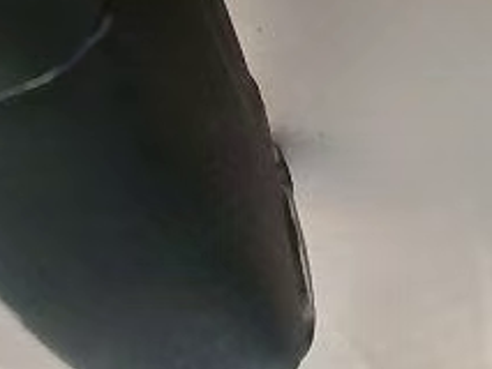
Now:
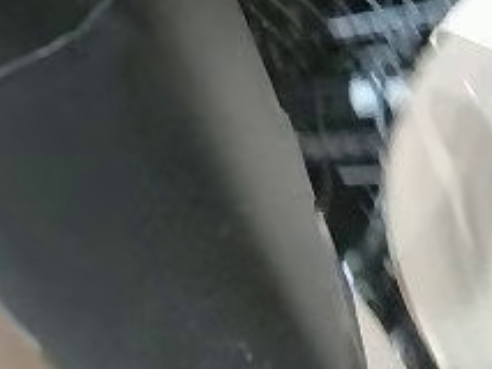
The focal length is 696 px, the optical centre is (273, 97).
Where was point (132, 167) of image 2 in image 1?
on the gripper
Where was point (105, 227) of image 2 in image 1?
on the gripper
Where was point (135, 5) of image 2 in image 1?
on the gripper
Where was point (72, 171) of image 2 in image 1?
on the gripper
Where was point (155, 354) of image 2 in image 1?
on the gripper
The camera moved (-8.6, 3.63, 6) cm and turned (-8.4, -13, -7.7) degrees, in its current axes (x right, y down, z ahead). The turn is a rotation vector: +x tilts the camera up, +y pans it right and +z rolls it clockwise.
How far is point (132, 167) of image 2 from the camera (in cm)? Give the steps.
In image 1: it moves with the camera, so can't triangulate
Depth by eye ≈ 6.5 cm
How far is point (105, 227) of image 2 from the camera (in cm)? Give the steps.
In image 1: it moves with the camera, so can't triangulate
Depth by eye ≈ 6.9 cm
